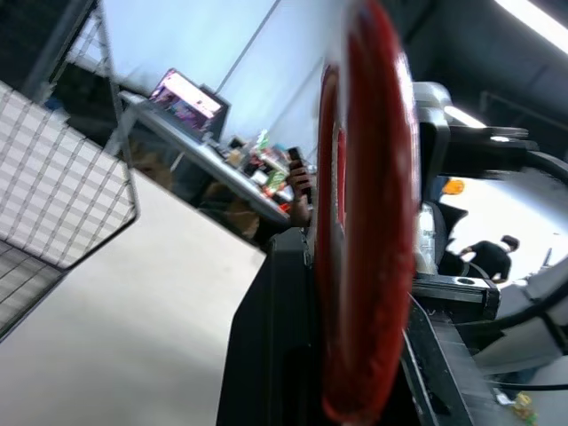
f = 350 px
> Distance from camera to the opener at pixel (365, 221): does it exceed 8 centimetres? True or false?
false
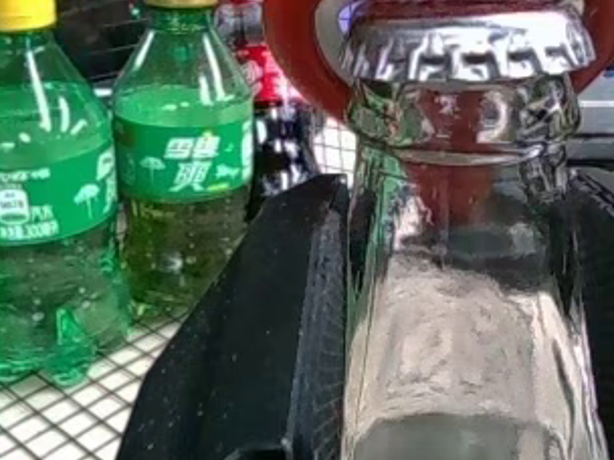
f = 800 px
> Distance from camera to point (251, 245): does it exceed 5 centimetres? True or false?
true
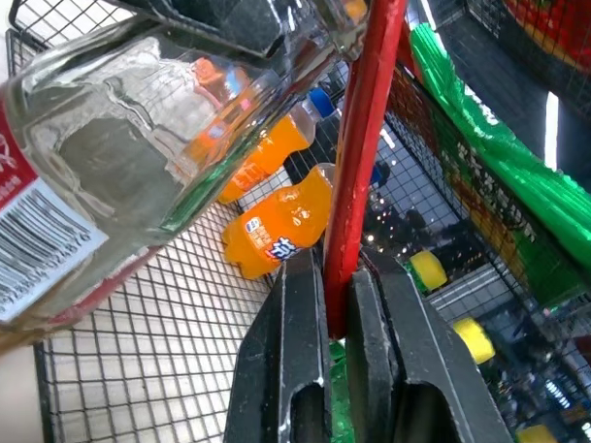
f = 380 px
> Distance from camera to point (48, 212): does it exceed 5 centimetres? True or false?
true
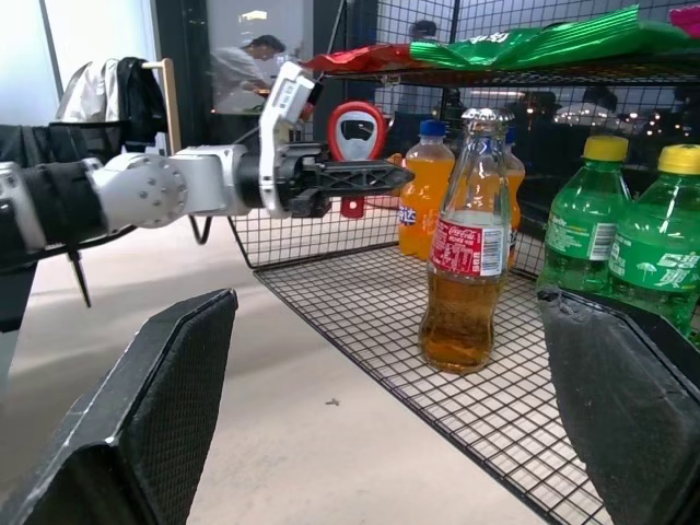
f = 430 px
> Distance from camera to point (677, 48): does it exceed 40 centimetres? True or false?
false
